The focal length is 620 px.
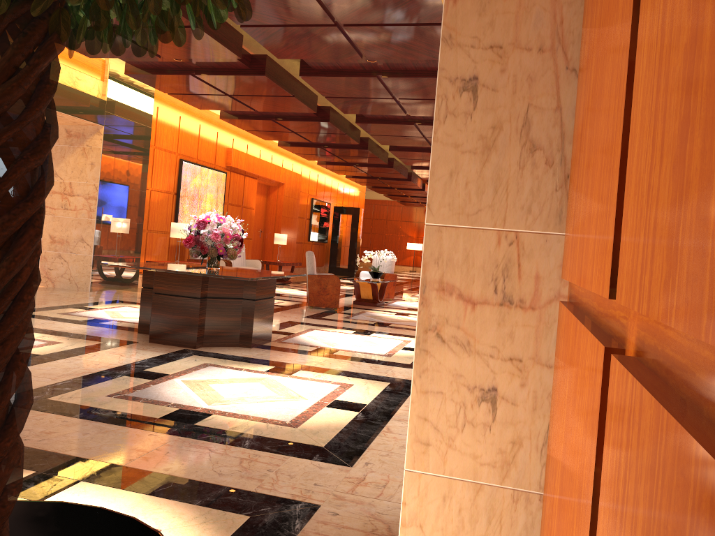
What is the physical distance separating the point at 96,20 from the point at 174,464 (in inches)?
111

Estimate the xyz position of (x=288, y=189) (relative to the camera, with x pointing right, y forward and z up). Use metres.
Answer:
(-2.03, 18.05, 1.57)

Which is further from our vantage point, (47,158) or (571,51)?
(571,51)

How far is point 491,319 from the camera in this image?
1456 millimetres

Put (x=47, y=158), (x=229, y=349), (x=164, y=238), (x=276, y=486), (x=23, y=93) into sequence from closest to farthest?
(x=23, y=93), (x=47, y=158), (x=276, y=486), (x=229, y=349), (x=164, y=238)

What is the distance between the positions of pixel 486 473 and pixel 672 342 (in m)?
1.10

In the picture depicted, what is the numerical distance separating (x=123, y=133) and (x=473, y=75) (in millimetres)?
10274

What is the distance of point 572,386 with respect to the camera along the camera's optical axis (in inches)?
37.1

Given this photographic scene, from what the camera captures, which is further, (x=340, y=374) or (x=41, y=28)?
(x=340, y=374)

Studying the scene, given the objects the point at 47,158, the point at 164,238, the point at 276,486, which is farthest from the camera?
the point at 164,238

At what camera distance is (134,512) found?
245cm

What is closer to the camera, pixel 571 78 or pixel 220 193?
pixel 571 78

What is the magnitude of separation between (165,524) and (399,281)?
1940cm

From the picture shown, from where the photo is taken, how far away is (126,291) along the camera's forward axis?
10.7 m

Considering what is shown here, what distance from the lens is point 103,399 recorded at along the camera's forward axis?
399 cm

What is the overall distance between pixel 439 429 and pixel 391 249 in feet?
106

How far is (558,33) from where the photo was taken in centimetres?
143

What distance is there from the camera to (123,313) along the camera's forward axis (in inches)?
314

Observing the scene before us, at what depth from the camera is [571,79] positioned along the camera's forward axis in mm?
1425

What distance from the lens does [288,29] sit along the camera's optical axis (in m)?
6.36

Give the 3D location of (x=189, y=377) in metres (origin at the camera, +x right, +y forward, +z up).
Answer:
(-1.30, 4.80, -1.04)

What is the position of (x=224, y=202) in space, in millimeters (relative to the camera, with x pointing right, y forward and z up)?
(-3113, 14482, 965)

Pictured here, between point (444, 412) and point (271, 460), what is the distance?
1927mm
